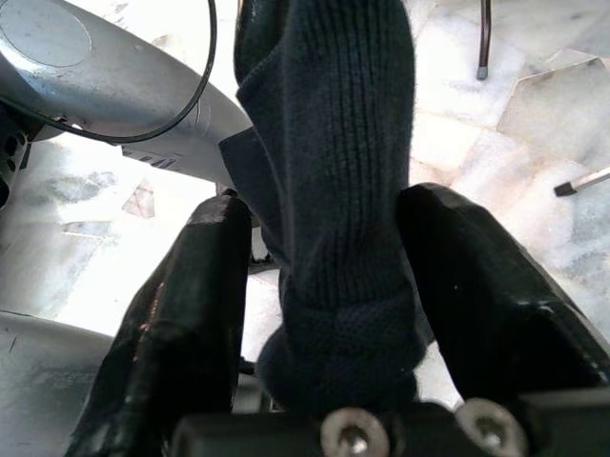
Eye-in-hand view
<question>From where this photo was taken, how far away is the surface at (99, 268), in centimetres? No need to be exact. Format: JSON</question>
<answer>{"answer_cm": 93}</answer>
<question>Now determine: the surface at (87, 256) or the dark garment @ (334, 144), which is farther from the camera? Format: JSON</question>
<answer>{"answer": "surface at (87, 256)"}</answer>
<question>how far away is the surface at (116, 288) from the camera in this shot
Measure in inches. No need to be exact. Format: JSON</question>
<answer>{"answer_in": 36}</answer>
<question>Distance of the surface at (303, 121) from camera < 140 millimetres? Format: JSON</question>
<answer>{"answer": true}</answer>
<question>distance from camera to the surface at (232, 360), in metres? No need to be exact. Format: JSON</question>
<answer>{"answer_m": 0.06}</answer>
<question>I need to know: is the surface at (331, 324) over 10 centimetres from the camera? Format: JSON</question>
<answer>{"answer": false}</answer>
